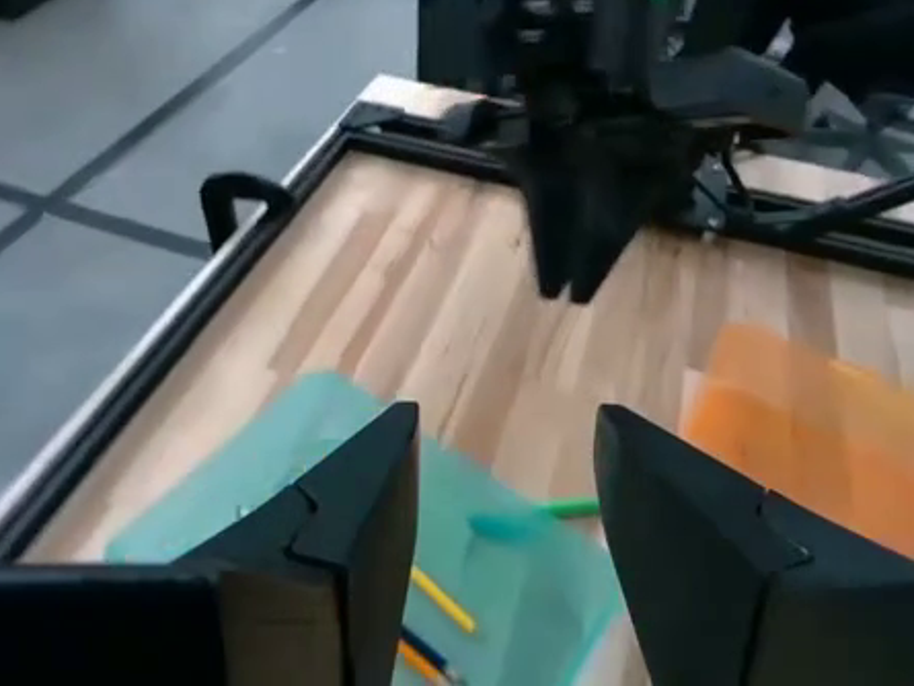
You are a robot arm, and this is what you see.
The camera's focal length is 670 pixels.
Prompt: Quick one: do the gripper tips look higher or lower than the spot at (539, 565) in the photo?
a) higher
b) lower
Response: a)

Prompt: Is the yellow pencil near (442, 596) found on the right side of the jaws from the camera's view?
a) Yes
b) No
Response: b)

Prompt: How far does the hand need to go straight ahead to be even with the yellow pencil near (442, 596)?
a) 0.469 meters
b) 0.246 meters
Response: b)

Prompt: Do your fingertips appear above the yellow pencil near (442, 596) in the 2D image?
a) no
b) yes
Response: b)

